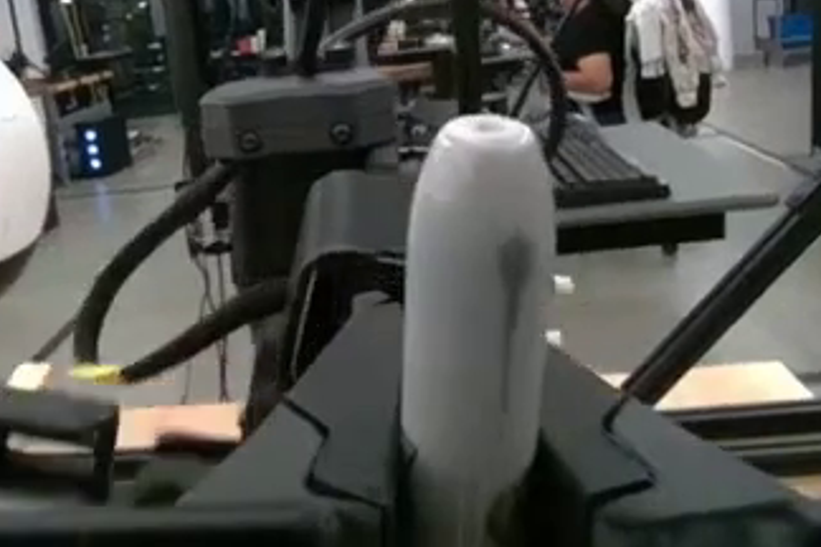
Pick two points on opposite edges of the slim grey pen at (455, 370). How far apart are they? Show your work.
Actual size: about 1.2 cm
Edges: (404, 368), (543, 374)
Size in pixels = sqrt((543 - 404)^2 + (374 - 368)^2) = 139 px
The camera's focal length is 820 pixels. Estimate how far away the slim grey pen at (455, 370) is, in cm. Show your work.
Distance from the camera = focal length * actual size / size in pixels = 820 * 1.2 / 139 = 7.1 cm
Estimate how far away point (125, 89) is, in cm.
555.5
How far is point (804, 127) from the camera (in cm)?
462.3
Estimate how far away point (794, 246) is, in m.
0.568
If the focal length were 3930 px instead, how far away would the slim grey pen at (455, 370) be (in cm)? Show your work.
Distance from the camera = focal length * actual size / size in pixels = 3930 * 1.2 / 139 = 33.9 cm
